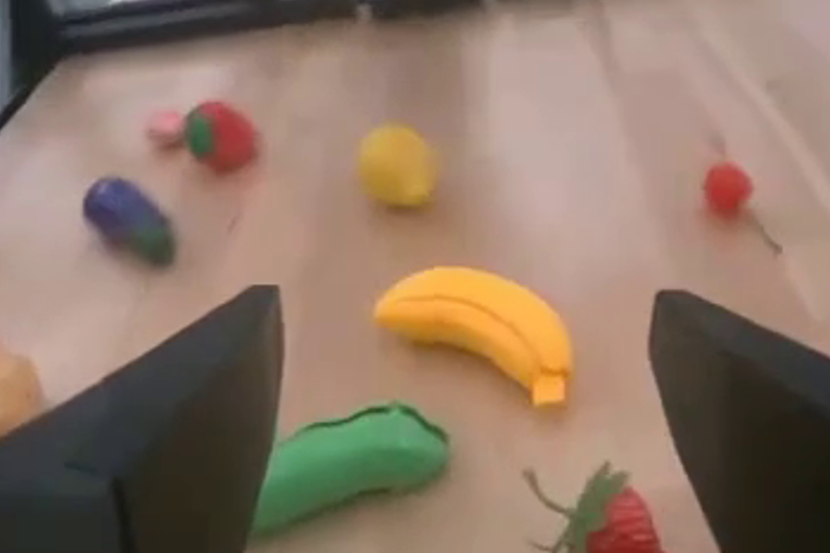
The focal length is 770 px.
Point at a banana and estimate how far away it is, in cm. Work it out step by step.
Pixel: (482, 326)
Edges: (401, 280), (572, 368)
Size in pixels = √((572 - 401)² + (368 - 280)²) = 192 px
Real size ≈ 8.7 cm
Depth = focal length · real size / size in pixels = 770 · 8.7 / 192 = 34.9 cm
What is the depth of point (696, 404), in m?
0.094
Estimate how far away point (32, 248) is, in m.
0.476
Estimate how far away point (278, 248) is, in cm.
43.8
